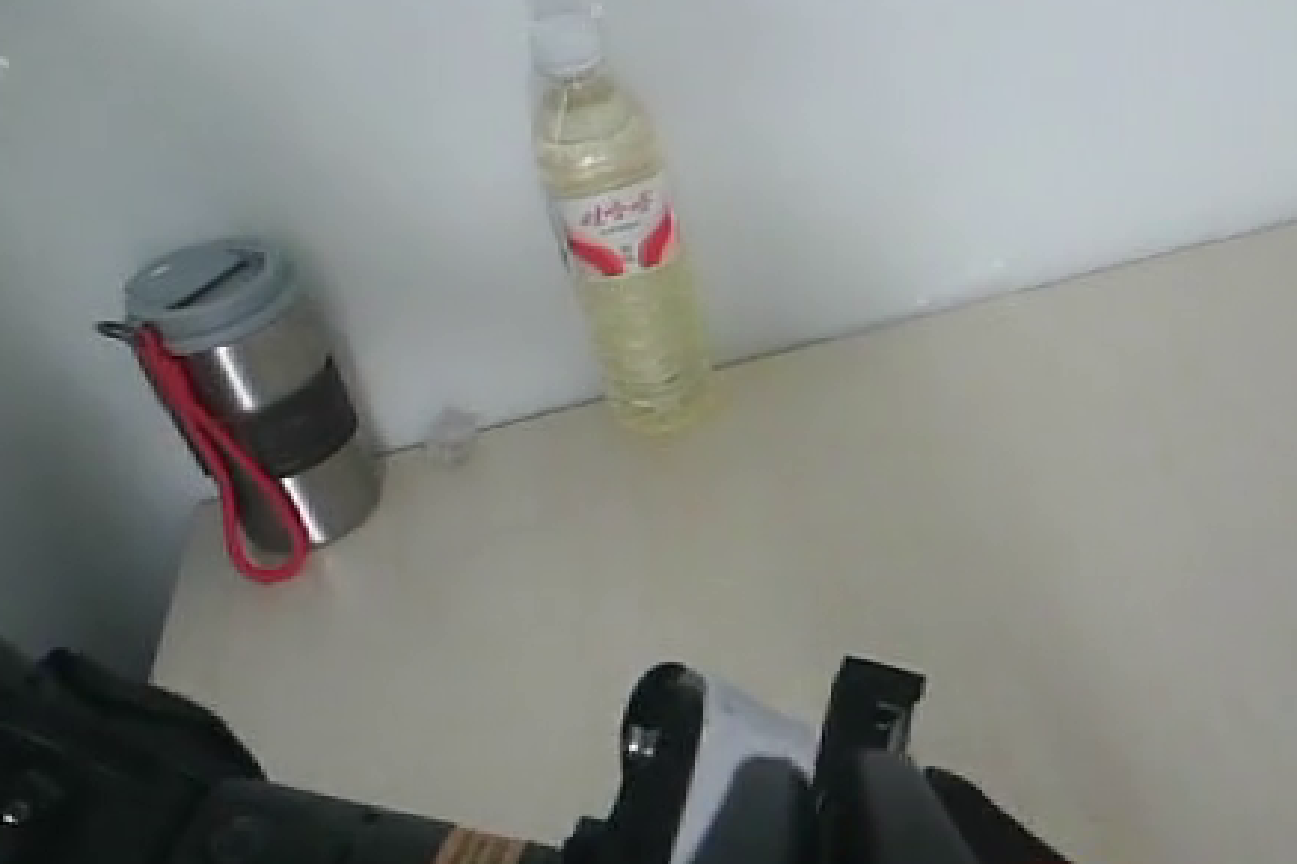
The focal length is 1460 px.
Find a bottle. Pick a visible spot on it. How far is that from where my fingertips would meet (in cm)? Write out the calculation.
Where the fingertips would meet: at (830, 862), depth: about 12.0 cm
Bottle: at (598, 155), depth: about 72.4 cm
Forward = object depth - fingertip depth = 72.4 - 12.0 = 60.4 cm
Right of the fingertips: about -11.7 cm
Down from the fingertips: about -18.9 cm
Straight-line distance = sqrt(forward^2 + right^2 + down^2) = sqrt(60.4^2 + (-11.7)^2 + (-18.9)^2) = 64.4 cm
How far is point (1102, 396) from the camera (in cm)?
80.3
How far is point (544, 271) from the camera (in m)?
0.803
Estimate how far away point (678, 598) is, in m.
0.699
